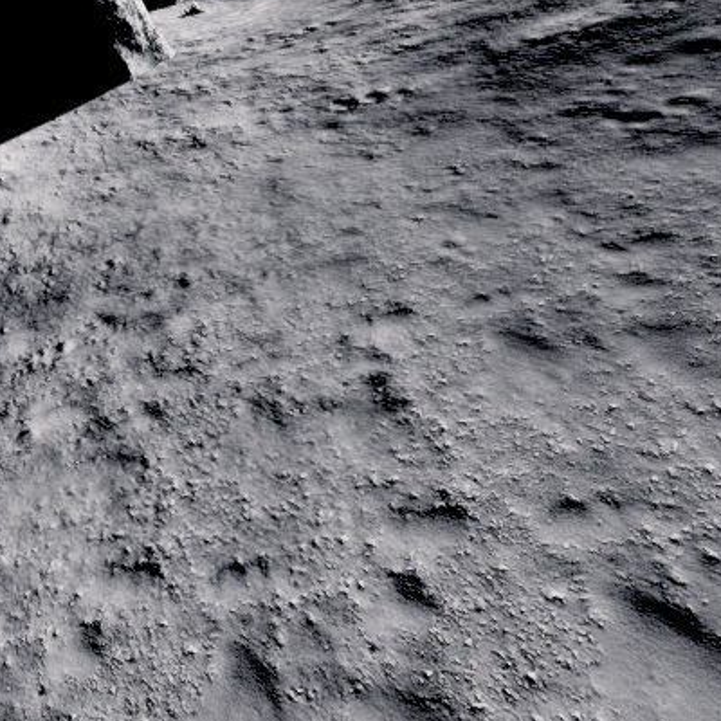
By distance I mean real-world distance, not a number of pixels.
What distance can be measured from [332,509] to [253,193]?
34.9ft

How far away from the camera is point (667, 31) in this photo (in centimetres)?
1498

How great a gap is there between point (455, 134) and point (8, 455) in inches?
488

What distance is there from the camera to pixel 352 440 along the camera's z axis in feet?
27.6

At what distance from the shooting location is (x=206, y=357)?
10836 millimetres

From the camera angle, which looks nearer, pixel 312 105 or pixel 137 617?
pixel 137 617

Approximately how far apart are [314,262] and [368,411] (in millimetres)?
4687

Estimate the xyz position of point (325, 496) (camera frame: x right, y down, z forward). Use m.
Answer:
(-0.52, 1.84, 7.82)

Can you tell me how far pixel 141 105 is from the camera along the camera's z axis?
978 inches

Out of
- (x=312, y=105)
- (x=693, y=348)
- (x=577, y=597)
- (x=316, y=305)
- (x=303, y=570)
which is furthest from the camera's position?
(x=312, y=105)

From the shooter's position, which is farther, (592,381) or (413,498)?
(592,381)

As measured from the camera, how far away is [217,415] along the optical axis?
377 inches

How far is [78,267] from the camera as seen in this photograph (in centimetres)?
1504

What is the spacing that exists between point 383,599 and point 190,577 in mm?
2607

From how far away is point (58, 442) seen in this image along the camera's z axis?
9966 mm

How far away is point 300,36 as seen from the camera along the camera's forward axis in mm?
26134

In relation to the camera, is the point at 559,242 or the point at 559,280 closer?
the point at 559,280

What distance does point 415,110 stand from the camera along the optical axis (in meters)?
16.4

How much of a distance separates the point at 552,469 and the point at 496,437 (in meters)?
0.82

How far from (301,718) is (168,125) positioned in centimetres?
2166

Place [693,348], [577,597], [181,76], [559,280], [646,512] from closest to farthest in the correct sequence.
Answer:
1. [577,597]
2. [646,512]
3. [693,348]
4. [559,280]
5. [181,76]

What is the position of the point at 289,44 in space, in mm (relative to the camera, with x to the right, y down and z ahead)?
(-3345, -14281, 25771)

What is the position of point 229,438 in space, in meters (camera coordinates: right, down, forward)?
(-2.15, 1.26, 9.09)
